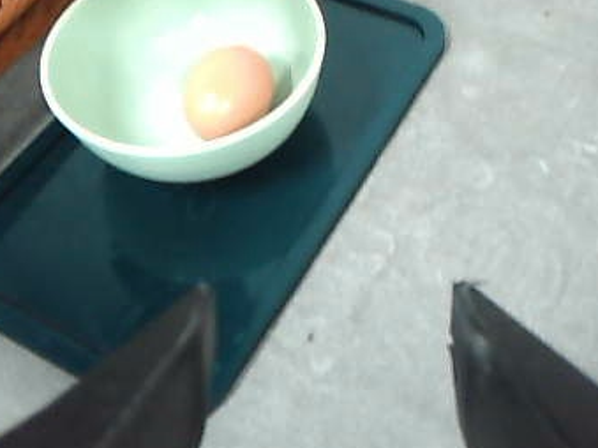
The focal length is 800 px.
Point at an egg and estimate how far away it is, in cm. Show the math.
Pixel: (230, 85)
Opposite edges: (184, 104), (272, 74)
Size in the image = √((272 − 184)² + (104 − 74)²) = 93 px
Actual size ≈ 4.6 cm
Depth = focal length × actual size / size in the image = 800 × 4.6 / 93 = 39.6 cm
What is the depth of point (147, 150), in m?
0.34
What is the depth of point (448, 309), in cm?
35.1
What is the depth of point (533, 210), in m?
0.38
